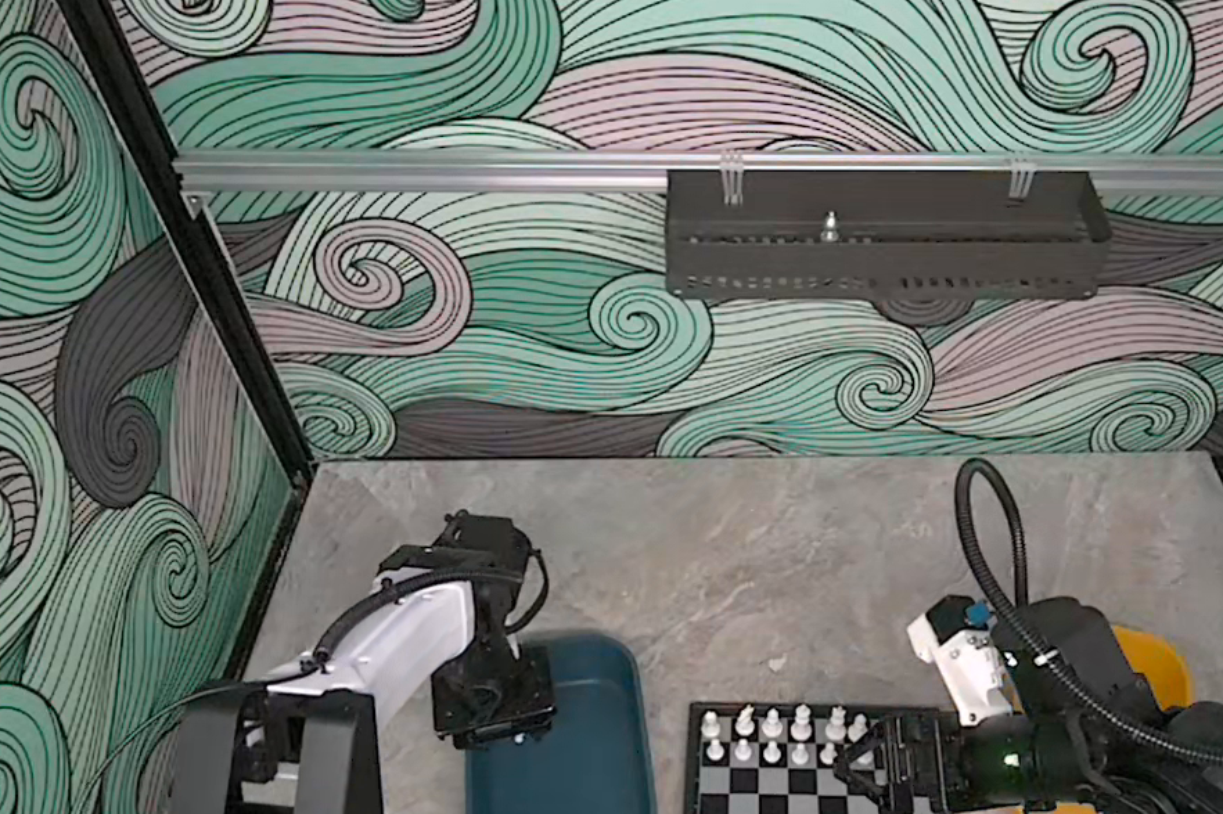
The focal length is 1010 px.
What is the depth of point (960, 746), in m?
0.676
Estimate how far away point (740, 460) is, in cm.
127.0
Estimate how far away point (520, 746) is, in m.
0.985
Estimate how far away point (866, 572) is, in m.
1.142
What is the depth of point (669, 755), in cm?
98.4
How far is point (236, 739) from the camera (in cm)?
50.7
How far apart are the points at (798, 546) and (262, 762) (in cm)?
71.9
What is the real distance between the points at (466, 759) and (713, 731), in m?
0.232
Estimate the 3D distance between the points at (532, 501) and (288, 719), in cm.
69.6
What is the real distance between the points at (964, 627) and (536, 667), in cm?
37.7
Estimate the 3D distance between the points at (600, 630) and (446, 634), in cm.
43.2
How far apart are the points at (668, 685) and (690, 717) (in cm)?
6.3
